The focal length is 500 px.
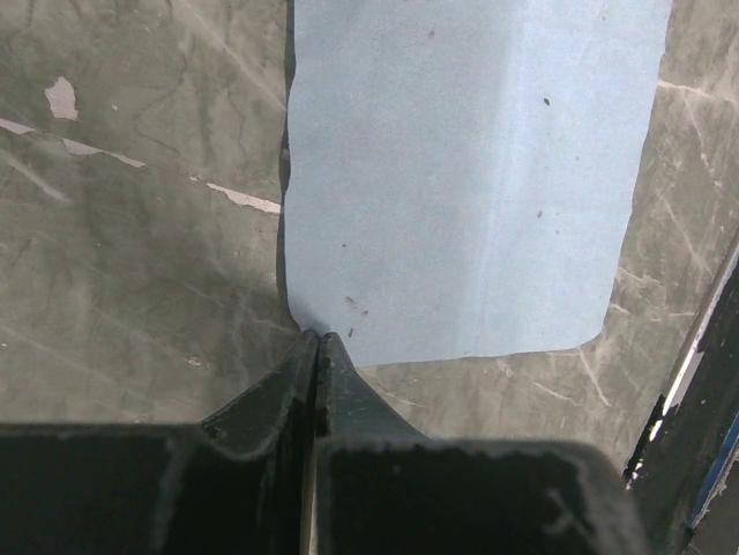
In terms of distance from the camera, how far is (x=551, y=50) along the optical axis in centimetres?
16.1

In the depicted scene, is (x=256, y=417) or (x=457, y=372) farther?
(x=457, y=372)

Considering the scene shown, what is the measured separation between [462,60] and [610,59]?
0.059 m

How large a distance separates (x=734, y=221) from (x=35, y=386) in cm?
27.0

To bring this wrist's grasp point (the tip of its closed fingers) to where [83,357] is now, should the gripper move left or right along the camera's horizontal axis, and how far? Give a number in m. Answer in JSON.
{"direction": "left", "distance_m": 0.060}

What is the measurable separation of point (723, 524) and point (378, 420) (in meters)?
0.302

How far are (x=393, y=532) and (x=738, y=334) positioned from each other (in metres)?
0.279

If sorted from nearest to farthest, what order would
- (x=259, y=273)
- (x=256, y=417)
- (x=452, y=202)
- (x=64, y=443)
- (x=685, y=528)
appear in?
(x=64, y=443), (x=256, y=417), (x=259, y=273), (x=452, y=202), (x=685, y=528)

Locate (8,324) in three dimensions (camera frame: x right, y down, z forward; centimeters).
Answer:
(-8.8, 1.1, 11.6)

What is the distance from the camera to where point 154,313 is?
130 mm

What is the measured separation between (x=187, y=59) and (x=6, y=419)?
4.00 inches

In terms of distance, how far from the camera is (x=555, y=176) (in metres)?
0.175

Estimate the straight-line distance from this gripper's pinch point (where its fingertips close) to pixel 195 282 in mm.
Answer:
40

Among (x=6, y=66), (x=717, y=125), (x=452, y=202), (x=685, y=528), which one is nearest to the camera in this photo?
(x=6, y=66)

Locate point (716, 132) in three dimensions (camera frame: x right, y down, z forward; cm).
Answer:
(13.7, -5.7, 20.4)

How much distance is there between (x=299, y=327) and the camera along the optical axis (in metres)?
0.149

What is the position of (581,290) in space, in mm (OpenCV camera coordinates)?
(81, 5, 195)

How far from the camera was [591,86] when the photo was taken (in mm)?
171

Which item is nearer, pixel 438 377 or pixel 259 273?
pixel 259 273

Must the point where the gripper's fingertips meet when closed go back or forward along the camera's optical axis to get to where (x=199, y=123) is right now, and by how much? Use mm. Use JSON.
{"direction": "back", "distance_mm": 26}

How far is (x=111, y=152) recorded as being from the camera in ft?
0.381

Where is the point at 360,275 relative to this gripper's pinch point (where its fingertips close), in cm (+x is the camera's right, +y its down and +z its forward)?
(1.2, -1.9, 0.5)

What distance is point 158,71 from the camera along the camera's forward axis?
0.380ft

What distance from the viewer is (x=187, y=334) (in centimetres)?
13.6

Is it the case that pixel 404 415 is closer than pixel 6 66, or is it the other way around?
pixel 6 66

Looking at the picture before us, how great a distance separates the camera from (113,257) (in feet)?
0.401

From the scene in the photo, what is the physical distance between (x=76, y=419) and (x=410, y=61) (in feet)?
0.442
